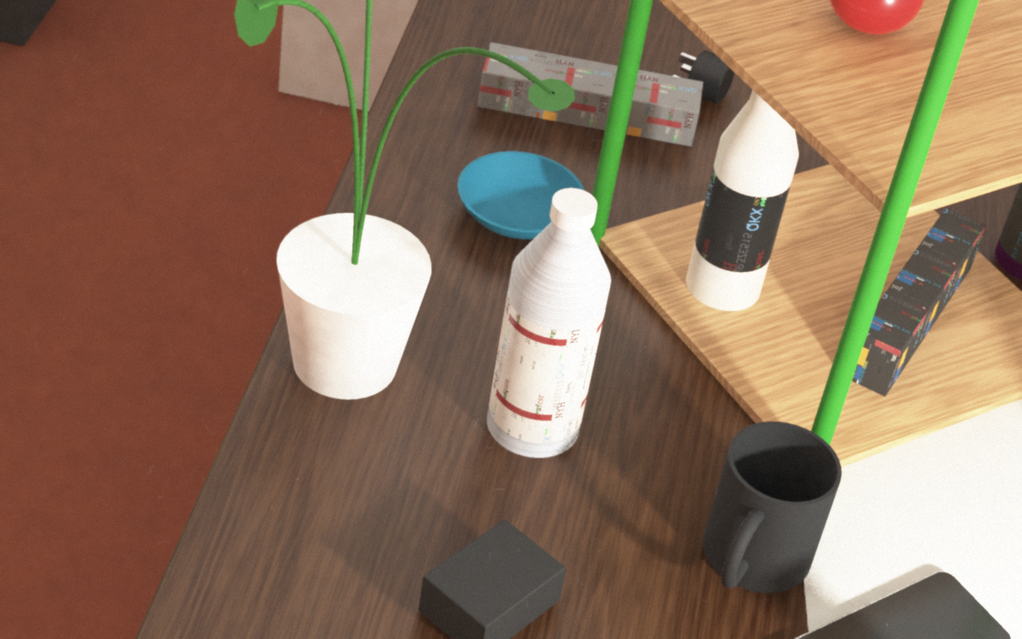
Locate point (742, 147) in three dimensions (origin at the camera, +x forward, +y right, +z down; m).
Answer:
(1.461, 0.171, -0.127)

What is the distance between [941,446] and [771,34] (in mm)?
336

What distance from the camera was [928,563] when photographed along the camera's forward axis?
1392 millimetres

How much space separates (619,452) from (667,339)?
0.14 meters

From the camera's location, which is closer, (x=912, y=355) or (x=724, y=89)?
(x=912, y=355)

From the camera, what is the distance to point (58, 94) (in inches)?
110.32

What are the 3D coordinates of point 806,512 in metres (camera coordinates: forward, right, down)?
(1.301, 0.194, 0.127)

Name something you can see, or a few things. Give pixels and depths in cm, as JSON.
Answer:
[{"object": "box", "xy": [917, 299], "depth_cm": 151.9}, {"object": "bowl", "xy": [513, 192], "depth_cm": 164.1}]

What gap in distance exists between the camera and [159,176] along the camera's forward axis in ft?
8.85

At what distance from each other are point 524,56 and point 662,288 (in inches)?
11.24

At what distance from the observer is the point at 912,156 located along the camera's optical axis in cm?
123.0

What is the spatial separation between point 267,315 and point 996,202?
1.09 metres

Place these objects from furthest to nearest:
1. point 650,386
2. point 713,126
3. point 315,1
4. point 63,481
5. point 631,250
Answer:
1. point 315,1
2. point 63,481
3. point 713,126
4. point 631,250
5. point 650,386

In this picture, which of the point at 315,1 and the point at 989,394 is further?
the point at 315,1

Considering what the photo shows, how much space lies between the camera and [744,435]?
134.1cm

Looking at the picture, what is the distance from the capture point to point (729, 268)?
1.53m

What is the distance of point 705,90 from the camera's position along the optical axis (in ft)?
5.79

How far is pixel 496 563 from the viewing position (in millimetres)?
1297
